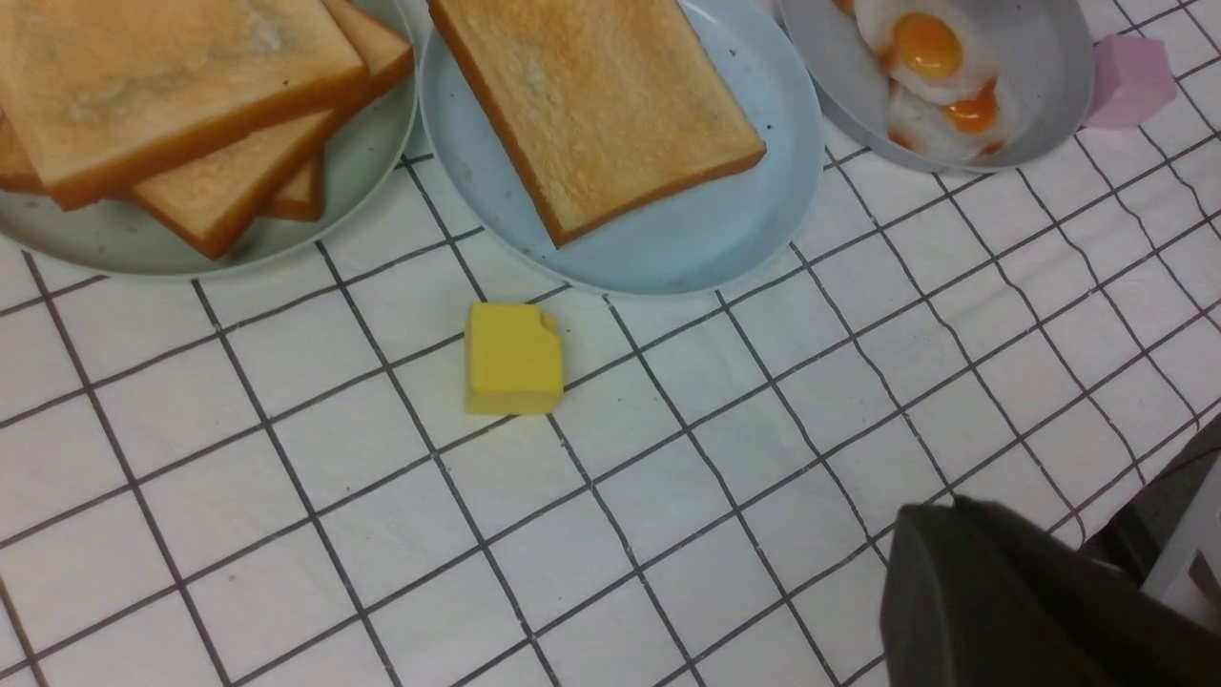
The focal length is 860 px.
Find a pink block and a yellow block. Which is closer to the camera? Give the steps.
Pink block: at (1131, 82), depth ≈ 45.2 cm
Yellow block: at (511, 357), depth ≈ 32.0 cm
Depths: 32.0 < 45.2
Closer to the camera: yellow block
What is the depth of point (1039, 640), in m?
0.080
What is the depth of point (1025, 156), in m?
0.447
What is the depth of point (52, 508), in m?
0.298
